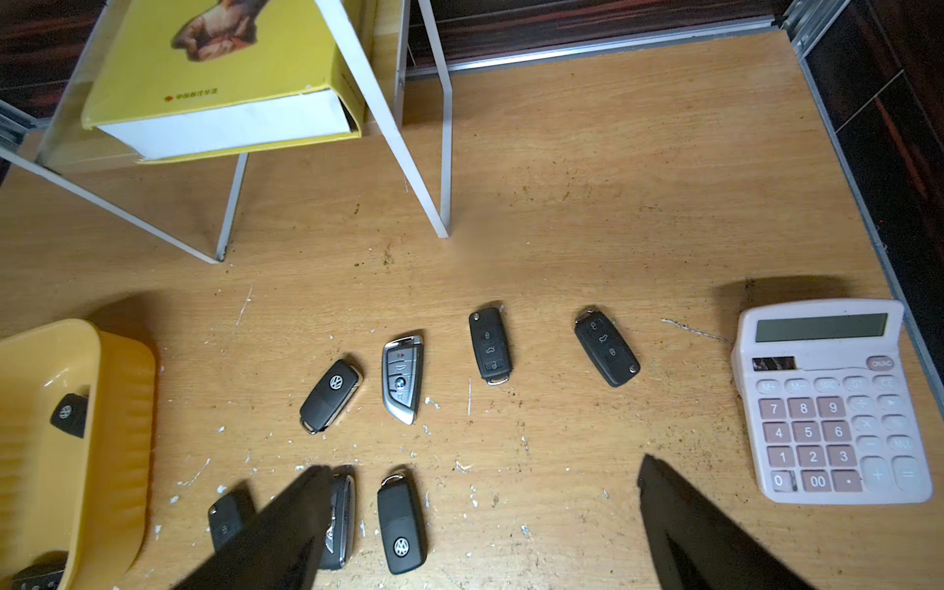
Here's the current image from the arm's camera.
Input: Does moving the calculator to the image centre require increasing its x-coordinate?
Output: No.
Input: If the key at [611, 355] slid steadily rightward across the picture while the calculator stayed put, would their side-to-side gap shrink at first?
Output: Yes.
